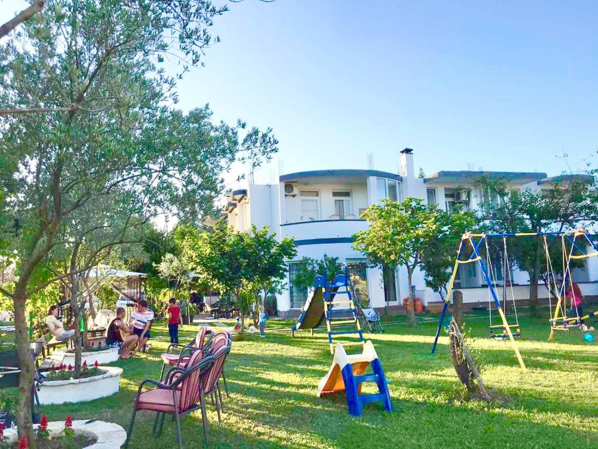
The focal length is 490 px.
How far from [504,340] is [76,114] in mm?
11560

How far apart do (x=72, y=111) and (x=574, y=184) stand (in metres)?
18.6

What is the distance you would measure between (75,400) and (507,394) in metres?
6.35

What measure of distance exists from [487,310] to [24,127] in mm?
22848

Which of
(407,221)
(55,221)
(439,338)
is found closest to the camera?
(55,221)

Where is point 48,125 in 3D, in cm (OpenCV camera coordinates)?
(-249, -98, 485)

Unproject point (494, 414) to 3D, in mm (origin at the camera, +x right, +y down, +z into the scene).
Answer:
(2409, 2337, 6008)

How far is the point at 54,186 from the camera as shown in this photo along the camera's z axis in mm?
4625

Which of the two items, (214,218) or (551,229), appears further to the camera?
(551,229)

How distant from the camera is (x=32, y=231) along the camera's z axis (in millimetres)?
4789

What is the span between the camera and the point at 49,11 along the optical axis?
194 inches

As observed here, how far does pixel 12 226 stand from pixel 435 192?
23.8 m

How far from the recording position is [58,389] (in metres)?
7.36

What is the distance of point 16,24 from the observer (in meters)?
3.38

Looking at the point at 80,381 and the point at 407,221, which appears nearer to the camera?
the point at 80,381

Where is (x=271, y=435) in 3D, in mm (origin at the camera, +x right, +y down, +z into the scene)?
(-308, 2393, 5539)

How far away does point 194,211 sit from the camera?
6066mm

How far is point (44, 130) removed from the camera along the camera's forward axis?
4707 mm

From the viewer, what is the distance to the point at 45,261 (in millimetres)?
7695

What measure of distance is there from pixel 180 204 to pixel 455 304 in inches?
172

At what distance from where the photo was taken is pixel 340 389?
23.7 ft

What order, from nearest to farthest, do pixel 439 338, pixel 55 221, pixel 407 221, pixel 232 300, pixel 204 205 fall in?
pixel 55 221, pixel 204 205, pixel 439 338, pixel 407 221, pixel 232 300
